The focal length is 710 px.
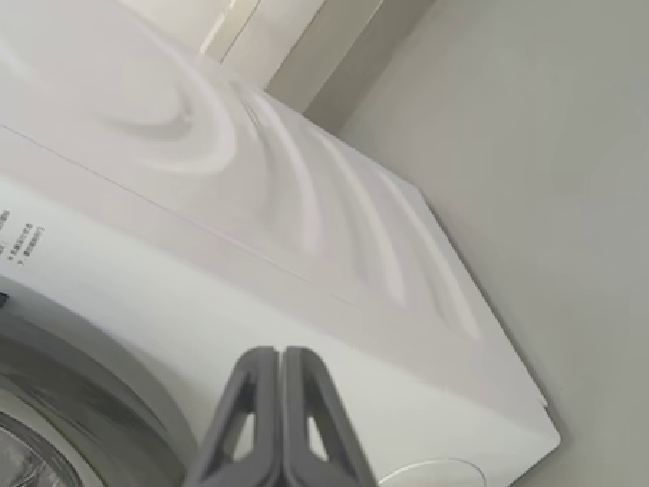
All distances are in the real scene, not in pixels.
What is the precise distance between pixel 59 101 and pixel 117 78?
11.6 centimetres

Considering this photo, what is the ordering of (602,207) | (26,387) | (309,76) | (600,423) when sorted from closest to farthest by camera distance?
(26,387) → (600,423) → (602,207) → (309,76)

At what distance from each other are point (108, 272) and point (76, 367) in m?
0.062

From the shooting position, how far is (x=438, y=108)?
43.63 inches

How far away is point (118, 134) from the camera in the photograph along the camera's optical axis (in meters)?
0.528

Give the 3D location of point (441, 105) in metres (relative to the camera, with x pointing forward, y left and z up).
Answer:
(1.105, -0.170, 0.206)

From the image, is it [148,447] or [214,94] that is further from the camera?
[214,94]

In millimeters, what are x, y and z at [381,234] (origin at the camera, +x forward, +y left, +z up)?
(744, -56, 9)

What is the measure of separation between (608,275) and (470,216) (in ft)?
0.810

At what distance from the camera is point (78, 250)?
0.425 meters

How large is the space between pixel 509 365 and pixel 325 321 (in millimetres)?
244

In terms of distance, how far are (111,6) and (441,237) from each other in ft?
1.508

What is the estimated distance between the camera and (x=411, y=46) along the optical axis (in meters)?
1.296

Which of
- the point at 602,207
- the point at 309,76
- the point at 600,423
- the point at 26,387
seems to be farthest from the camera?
the point at 309,76

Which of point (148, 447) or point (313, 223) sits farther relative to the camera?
point (313, 223)

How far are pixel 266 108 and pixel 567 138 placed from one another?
0.342m

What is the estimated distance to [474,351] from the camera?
65.1 cm

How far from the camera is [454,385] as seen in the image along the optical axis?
1.855 ft

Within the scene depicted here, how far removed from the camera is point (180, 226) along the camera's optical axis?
0.481 m

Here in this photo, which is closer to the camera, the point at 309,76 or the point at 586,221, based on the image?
the point at 586,221

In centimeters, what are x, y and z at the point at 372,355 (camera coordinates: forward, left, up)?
(52.2, -3.4, -8.2)

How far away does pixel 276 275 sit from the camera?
0.517 m

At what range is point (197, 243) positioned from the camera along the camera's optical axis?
0.475 metres
